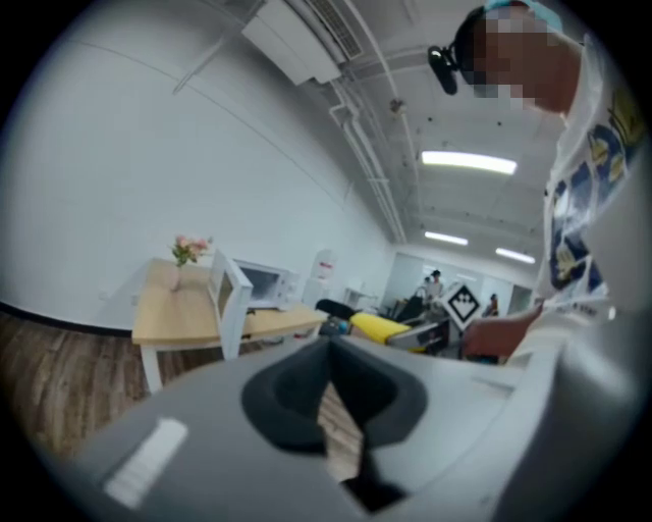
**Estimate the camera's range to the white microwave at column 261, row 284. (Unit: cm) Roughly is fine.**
91 cm

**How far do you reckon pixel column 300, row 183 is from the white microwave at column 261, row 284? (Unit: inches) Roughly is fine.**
56 in

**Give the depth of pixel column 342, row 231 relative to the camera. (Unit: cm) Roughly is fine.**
275 cm

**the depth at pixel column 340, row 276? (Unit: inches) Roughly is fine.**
119 in

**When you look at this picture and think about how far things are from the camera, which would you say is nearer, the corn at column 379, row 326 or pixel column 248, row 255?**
the corn at column 379, row 326

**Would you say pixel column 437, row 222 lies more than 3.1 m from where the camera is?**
yes

